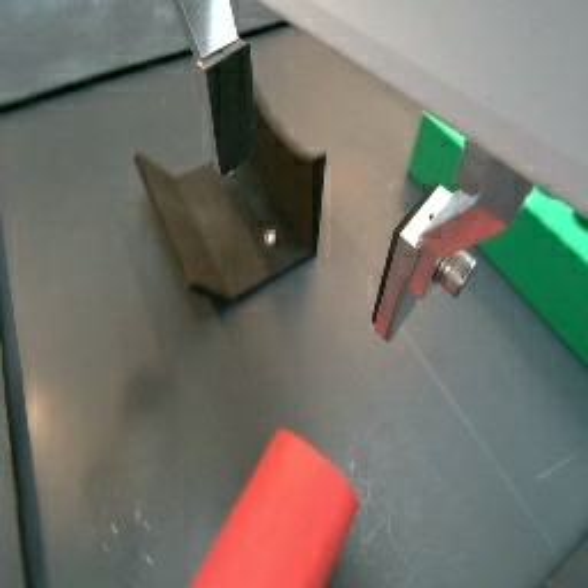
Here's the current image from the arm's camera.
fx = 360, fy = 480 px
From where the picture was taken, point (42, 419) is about 0.227 meters away.
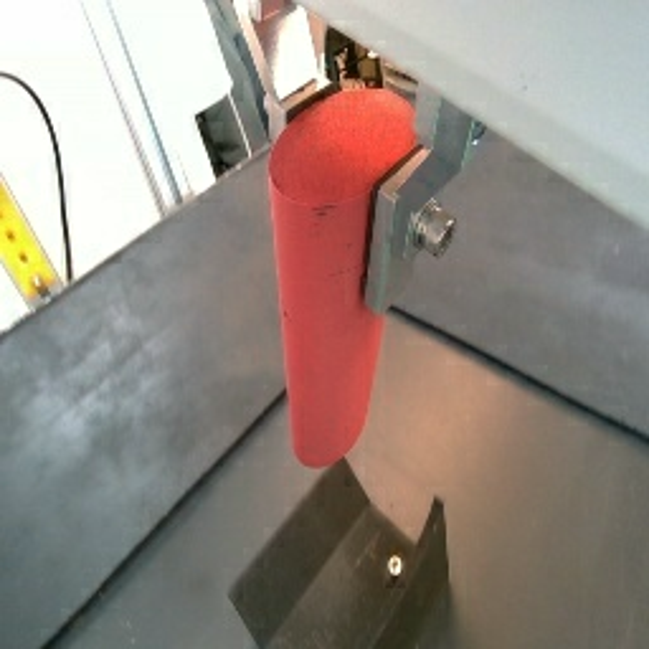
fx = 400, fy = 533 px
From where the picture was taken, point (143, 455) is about 0.390 meters away.
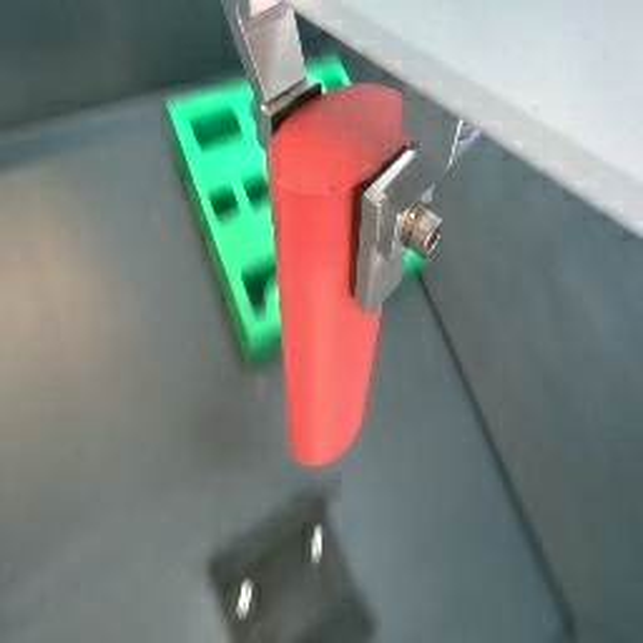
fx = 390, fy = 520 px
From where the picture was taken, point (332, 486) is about 0.408 meters away.
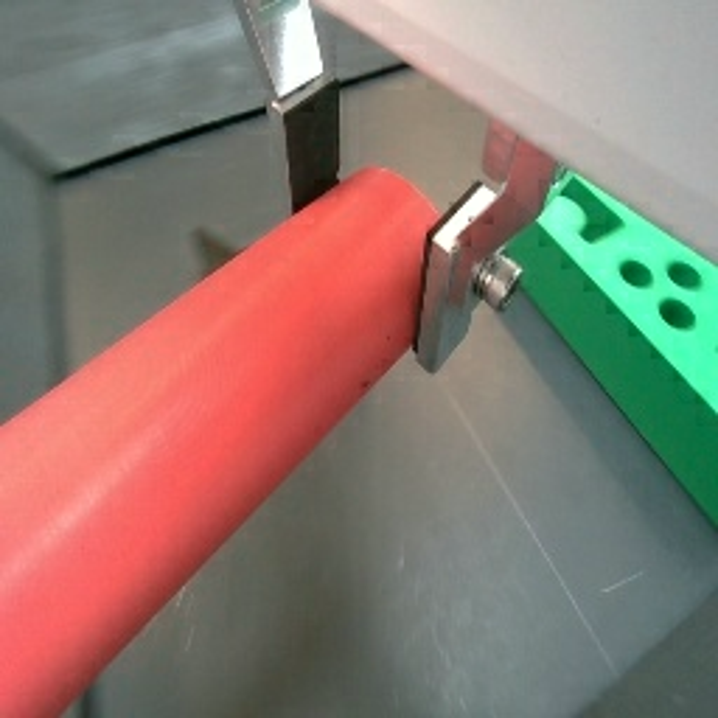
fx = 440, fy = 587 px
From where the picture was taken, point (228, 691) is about 0.225 meters away.
